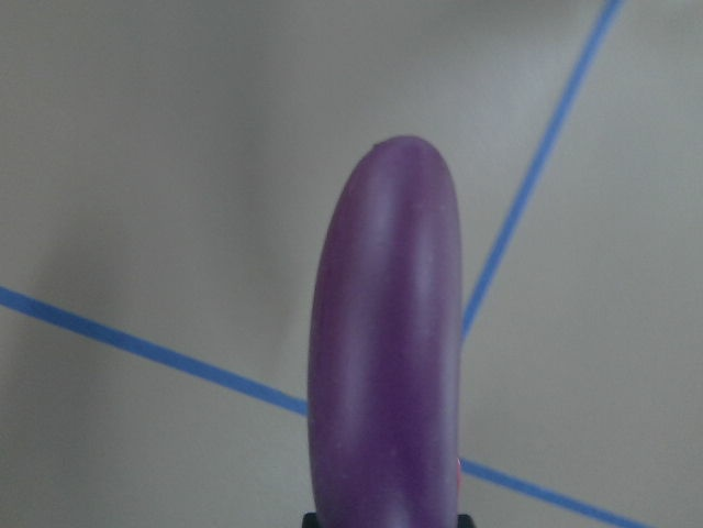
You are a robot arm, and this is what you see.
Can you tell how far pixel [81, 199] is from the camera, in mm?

271 mm

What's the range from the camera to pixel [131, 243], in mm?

281 mm

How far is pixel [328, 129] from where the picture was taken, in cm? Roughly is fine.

30 cm

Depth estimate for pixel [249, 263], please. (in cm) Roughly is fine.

30 cm

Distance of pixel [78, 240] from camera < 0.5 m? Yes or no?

yes

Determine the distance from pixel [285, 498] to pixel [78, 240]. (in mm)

202 mm

